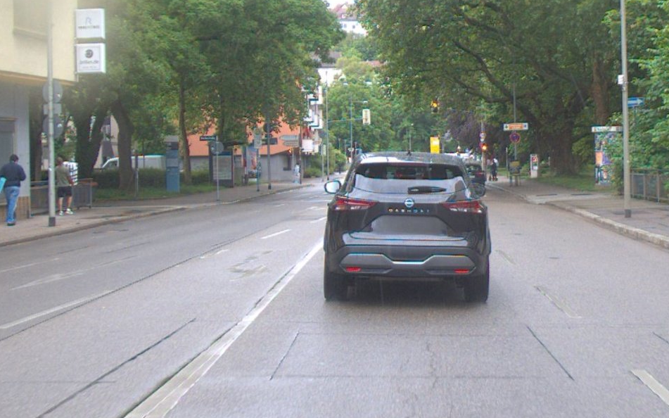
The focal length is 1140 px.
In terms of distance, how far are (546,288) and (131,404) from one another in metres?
7.52

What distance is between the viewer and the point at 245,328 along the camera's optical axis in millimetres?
10362

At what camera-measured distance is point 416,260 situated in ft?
37.5

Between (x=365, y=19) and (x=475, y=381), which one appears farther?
(x=365, y=19)

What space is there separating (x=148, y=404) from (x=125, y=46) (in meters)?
33.8

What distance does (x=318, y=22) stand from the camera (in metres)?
50.7

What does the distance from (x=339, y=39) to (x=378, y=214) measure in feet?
135

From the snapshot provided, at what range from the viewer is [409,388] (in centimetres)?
766

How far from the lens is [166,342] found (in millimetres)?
9562

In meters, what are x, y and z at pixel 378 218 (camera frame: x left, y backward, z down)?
(-0.45, -11.48, 0.09)

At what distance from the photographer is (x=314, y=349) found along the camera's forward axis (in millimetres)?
9167

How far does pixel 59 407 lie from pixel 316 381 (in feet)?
5.67

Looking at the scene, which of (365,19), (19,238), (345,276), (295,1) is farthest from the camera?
(365,19)

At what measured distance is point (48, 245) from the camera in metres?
23.9

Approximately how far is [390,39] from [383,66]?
13.3 m

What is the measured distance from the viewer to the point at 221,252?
18898 mm

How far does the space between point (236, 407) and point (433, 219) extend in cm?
471

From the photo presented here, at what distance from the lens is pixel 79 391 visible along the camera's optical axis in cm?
762

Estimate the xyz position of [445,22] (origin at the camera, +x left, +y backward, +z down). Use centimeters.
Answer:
(-621, -6296, -993)

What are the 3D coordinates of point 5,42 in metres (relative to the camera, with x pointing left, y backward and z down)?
(8.47, -30.14, -4.12)

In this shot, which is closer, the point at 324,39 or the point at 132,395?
the point at 132,395

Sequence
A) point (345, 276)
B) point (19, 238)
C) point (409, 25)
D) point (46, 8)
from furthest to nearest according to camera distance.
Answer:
point (409, 25), point (46, 8), point (19, 238), point (345, 276)

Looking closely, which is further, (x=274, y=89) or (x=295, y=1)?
(x=274, y=89)
